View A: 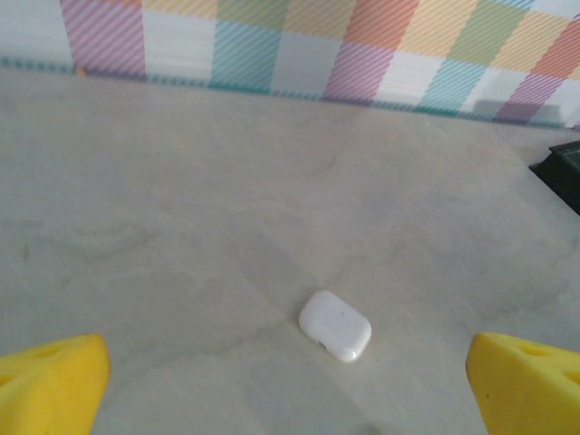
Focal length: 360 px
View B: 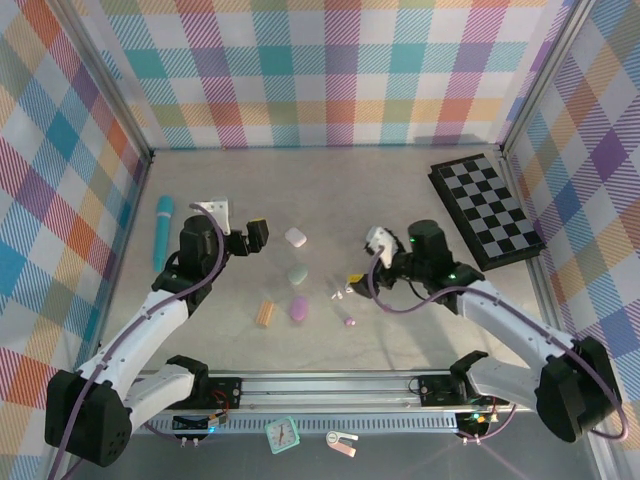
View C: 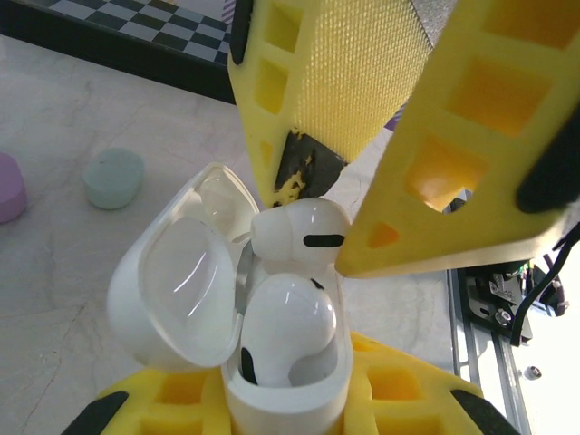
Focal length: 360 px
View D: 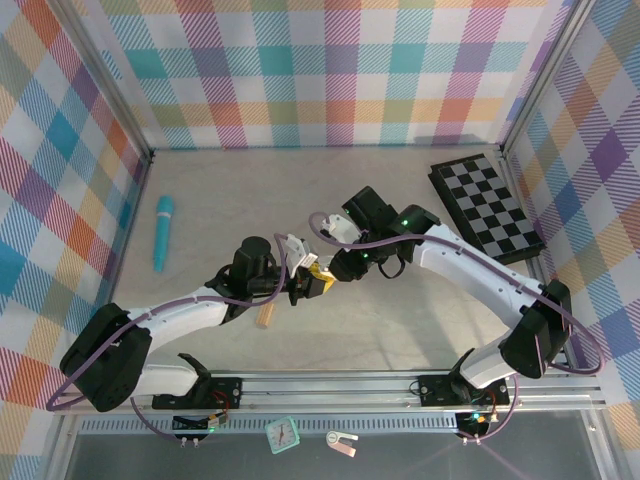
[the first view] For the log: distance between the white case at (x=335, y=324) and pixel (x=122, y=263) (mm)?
188
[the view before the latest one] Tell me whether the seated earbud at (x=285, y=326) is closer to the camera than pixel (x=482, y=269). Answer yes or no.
yes
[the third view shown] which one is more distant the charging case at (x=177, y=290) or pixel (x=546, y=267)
pixel (x=546, y=267)
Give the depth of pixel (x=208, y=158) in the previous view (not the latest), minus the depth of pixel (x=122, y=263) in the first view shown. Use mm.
82
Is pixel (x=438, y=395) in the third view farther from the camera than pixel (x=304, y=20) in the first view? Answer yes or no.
no
